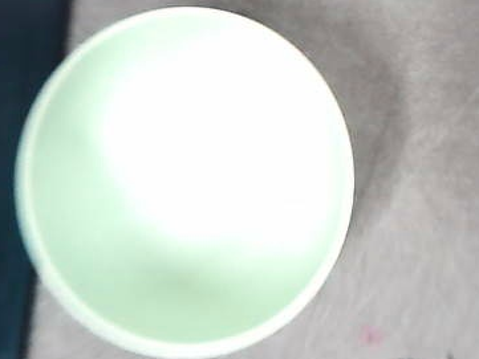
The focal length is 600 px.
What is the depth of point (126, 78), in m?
0.265
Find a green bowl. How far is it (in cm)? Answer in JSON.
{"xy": [185, 174], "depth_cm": 29.4}
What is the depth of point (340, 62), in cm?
28.0
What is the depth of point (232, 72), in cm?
26.9
